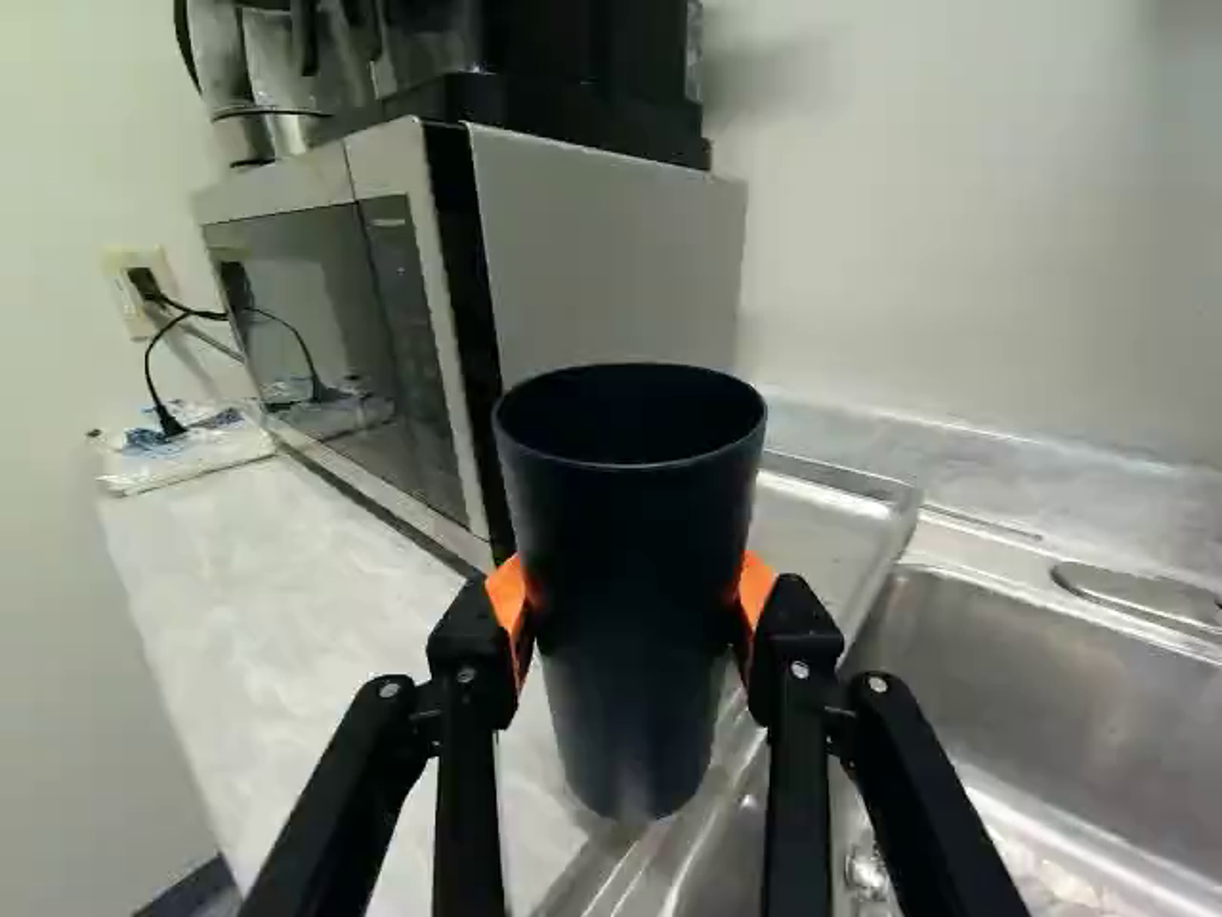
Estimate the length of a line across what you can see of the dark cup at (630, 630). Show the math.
Real span ≈ 17.6 cm
Edges: (630, 363), (630, 820)
Span in the image = 820 − 363 = 457 px
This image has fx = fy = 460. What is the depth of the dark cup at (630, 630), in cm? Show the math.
Depth = focal length × real span ÷ span in the image = 460 × 17.6 ÷ 457 = 17.7 cm
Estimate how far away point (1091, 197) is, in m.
0.369
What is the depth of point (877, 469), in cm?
53.2
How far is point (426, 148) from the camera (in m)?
0.229
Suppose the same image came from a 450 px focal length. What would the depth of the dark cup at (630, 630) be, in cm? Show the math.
Depth = focal length × real span ÷ span in the image = 450 × 17.6 ÷ 457 = 17.3 cm
